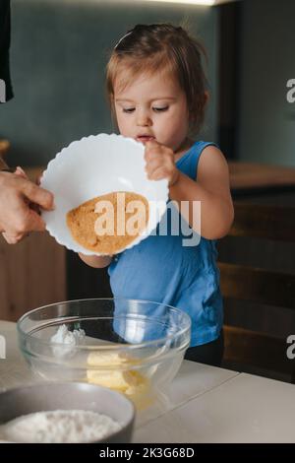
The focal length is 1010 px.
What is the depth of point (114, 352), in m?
1.241
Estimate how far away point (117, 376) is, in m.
1.209
